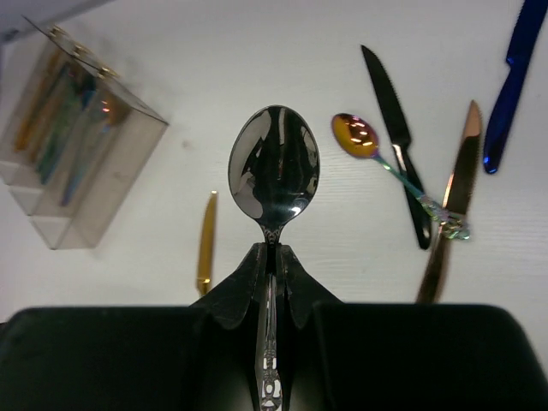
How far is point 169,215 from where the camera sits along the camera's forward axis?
44.2 cm

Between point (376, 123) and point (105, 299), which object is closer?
point (376, 123)

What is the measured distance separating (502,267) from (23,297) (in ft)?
2.250

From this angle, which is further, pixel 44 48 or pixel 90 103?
pixel 44 48

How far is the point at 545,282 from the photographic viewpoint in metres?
0.265

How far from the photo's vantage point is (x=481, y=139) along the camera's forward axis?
0.964ft

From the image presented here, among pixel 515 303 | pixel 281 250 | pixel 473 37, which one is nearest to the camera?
pixel 281 250

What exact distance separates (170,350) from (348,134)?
0.317 meters

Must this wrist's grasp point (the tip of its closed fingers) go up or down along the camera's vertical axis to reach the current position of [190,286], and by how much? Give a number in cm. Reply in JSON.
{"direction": "down", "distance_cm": 8.1}

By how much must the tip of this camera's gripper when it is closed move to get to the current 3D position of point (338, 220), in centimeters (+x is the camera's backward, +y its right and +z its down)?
(-19.4, 6.9, -0.4)

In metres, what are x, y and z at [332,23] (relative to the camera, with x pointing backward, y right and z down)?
(-0.369, 0.068, -0.199)

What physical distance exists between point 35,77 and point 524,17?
72.3 cm

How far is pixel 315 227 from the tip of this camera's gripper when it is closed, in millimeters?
209

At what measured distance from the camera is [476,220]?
290 millimetres

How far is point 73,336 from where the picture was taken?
3.2cm

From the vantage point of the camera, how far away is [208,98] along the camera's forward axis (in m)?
0.433

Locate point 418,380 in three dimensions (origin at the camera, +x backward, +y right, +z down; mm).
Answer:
(-29, 13, 16)

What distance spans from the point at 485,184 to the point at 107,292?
1.580ft

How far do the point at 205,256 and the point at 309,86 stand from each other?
0.231 m

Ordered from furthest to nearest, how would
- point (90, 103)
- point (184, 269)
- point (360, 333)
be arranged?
point (90, 103) → point (184, 269) → point (360, 333)

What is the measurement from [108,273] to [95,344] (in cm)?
50.7

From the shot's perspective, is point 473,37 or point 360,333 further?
point 473,37

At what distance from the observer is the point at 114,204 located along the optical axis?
488 mm

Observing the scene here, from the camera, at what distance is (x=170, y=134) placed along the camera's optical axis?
455 mm

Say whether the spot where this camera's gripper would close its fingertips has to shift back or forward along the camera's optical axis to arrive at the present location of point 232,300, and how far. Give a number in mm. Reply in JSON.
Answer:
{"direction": "back", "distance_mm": 65}

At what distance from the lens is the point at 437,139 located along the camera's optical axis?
0.310 metres

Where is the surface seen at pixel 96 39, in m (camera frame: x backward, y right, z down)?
(-0.549, -0.288, -0.271)
